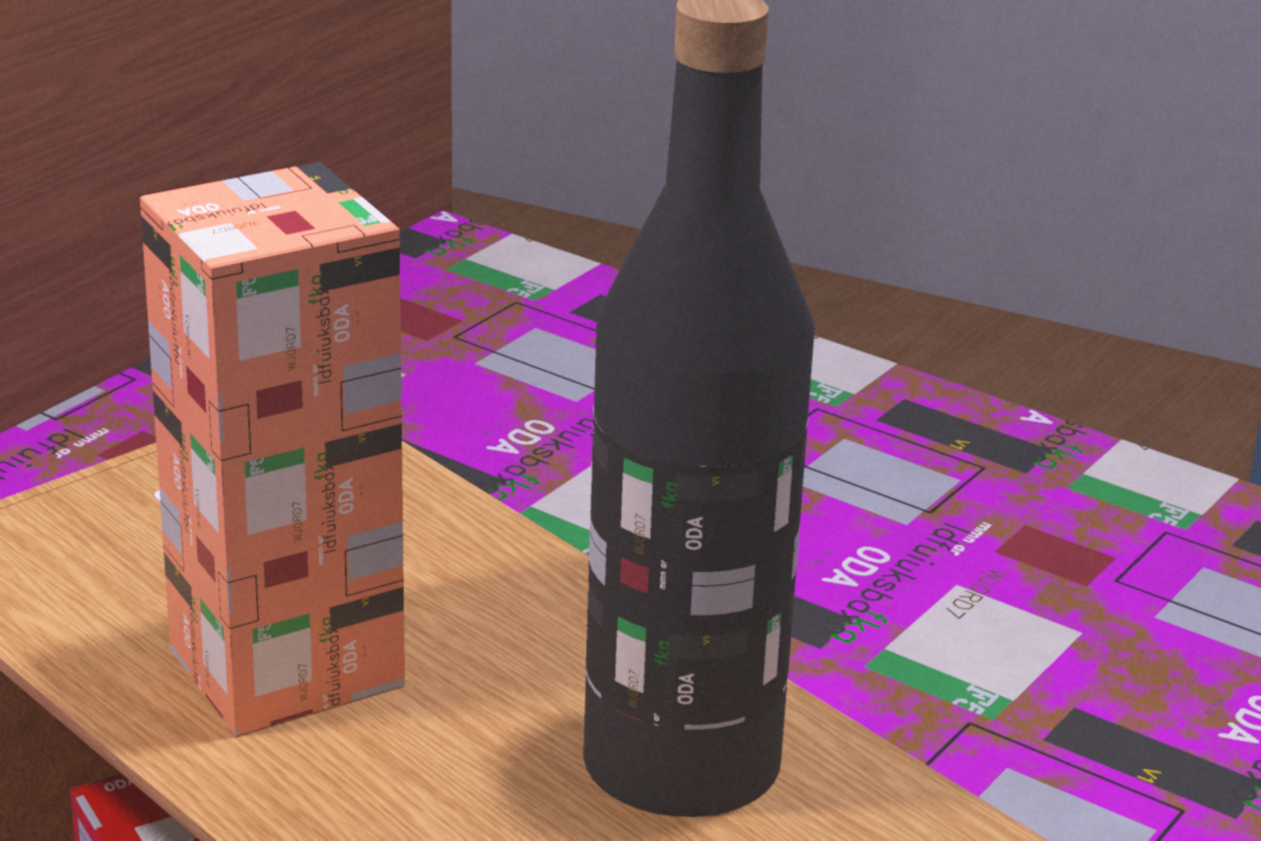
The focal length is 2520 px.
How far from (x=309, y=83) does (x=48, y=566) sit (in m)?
0.894

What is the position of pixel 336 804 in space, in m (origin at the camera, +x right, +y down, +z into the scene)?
(-0.109, 0.142, 0.931)

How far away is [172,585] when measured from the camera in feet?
3.251

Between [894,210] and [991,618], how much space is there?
7.895ft

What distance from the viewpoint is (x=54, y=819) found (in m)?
1.198

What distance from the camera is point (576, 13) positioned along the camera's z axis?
4025 mm

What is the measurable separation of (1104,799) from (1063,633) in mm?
167

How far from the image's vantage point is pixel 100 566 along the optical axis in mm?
1067

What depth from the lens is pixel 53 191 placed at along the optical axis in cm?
171.3

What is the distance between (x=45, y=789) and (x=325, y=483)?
0.336 meters

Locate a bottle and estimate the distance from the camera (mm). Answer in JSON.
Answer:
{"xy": [698, 456], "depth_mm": 857}

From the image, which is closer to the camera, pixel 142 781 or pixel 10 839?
pixel 142 781

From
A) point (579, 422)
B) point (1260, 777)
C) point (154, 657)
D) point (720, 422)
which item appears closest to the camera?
point (720, 422)

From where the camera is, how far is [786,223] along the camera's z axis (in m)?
4.028

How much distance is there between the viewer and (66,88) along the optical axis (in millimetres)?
1693

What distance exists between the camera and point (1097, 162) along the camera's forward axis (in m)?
3.758

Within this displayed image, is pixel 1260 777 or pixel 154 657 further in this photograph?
pixel 1260 777

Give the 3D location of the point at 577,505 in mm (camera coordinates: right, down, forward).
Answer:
(-35, 57, 1684)
